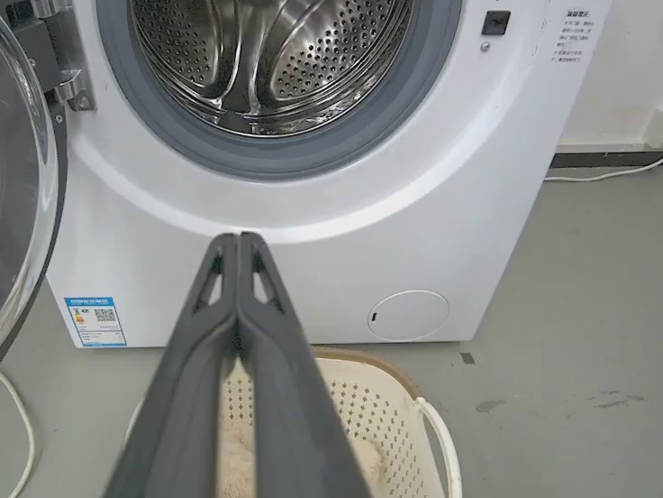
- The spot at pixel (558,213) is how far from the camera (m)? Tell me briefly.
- About 1.041 m.
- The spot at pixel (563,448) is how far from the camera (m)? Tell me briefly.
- About 0.631 m.
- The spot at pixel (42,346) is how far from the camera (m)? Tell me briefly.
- About 0.638 m.
